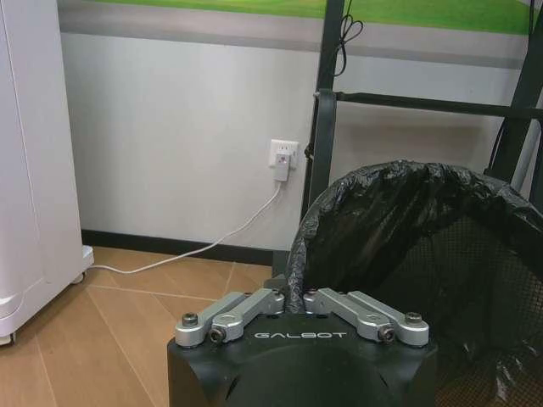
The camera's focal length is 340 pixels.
Locate a wall outlet with one point. Write "missing" for anything that's not in the picture. -> 276,149
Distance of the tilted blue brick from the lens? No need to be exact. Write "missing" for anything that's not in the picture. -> missing
Based on this photo, what's the distance between the point at 177,225 and the point at 232,336? No need to be exact. -> Roughly 108 cm
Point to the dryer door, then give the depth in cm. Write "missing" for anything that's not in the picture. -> missing
